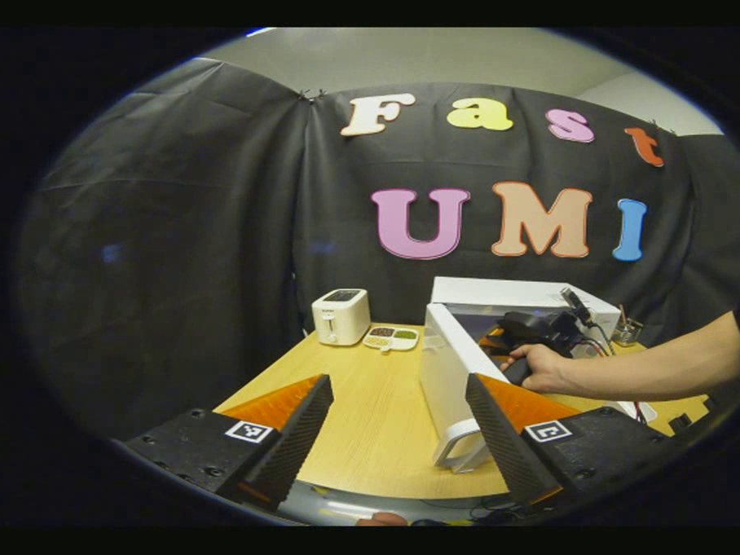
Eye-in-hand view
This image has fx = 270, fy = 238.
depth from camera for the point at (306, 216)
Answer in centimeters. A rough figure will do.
Roughly 91 cm.
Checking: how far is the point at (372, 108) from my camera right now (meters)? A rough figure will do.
0.75 m or so.
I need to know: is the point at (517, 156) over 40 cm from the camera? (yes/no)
yes
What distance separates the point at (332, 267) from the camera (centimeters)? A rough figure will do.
Looks like 93 cm.
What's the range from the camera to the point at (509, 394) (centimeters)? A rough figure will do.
10 cm, roughly.
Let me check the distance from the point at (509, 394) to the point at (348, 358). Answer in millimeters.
Around 656 mm.
